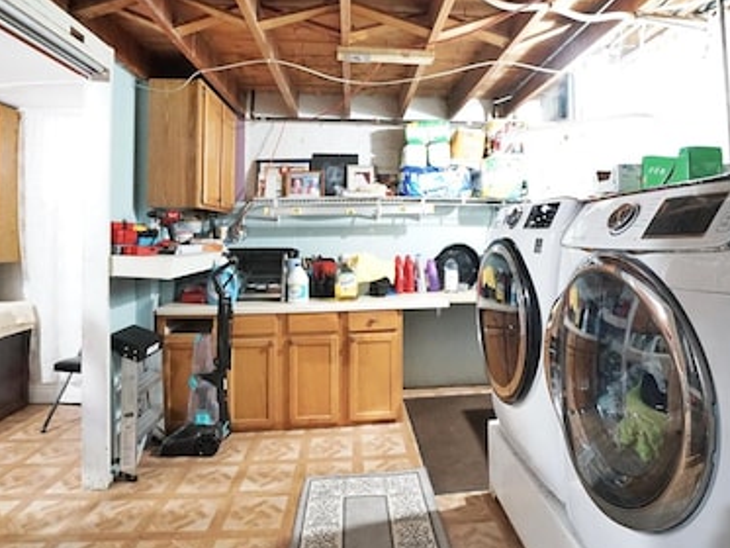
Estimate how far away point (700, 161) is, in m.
1.662
